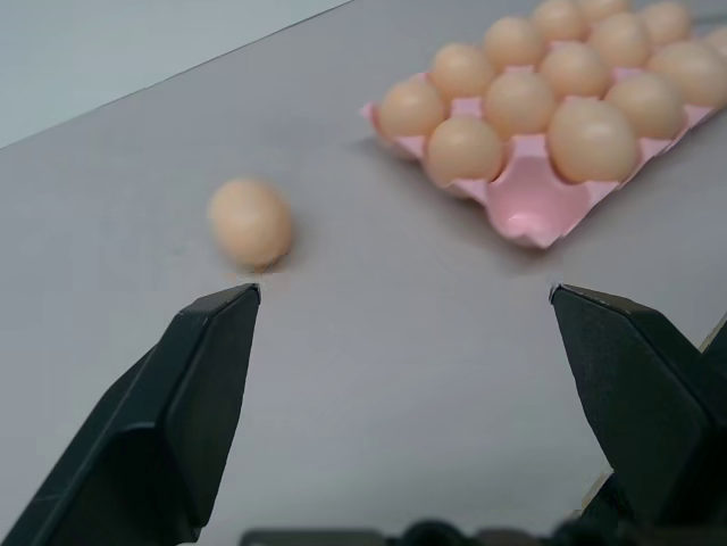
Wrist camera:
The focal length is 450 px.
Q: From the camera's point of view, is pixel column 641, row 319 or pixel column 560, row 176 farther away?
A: pixel column 560, row 176
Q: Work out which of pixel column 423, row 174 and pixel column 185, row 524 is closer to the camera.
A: pixel column 185, row 524
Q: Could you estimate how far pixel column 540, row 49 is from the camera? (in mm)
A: 274
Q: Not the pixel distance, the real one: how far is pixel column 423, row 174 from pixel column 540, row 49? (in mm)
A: 111
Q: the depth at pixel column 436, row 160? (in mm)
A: 223
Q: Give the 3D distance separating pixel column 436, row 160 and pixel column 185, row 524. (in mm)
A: 193
